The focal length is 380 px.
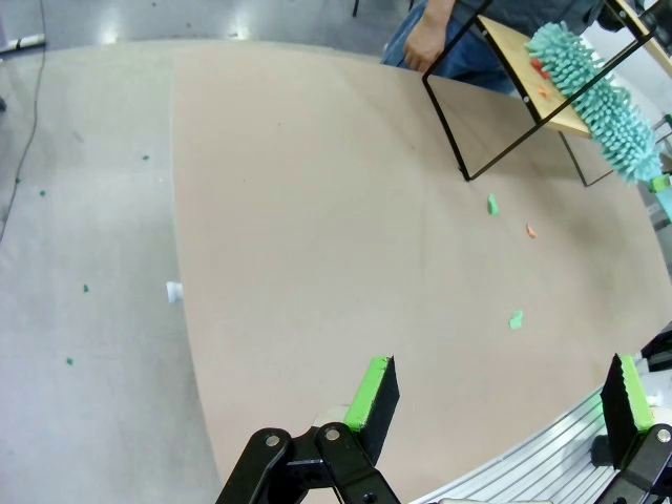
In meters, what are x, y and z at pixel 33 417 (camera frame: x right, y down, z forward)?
(-0.829, 0.388, 0.712)

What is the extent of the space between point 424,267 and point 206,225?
0.288m

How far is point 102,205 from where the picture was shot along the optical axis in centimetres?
100.5

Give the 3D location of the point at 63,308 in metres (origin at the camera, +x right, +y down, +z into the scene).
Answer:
(-0.788, 0.102, 0.861)

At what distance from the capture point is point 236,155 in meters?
0.440

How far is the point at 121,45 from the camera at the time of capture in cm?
119.3

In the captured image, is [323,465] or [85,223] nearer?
[323,465]

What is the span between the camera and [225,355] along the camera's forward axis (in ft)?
1.151

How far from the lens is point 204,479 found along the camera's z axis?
0.899 m

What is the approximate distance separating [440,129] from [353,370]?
1.443ft

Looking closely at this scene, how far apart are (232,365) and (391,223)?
0.925 feet

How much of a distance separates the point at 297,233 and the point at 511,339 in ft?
1.153

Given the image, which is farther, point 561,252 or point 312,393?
point 561,252

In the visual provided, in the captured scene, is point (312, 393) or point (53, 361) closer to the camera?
point (312, 393)

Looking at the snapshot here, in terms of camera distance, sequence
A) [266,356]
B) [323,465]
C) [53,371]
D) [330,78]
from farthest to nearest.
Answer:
[53,371] > [330,78] > [266,356] > [323,465]

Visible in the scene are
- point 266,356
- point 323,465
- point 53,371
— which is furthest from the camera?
point 53,371

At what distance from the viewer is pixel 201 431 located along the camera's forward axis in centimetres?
95.3

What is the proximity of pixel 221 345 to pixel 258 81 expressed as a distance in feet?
1.227

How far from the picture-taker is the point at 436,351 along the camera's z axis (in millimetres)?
469

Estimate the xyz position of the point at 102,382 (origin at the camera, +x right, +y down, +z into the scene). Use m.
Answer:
(-0.656, 0.302, 0.857)

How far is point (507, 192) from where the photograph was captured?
2.084 feet

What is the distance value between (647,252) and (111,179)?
1645 millimetres

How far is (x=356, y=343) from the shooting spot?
0.431m
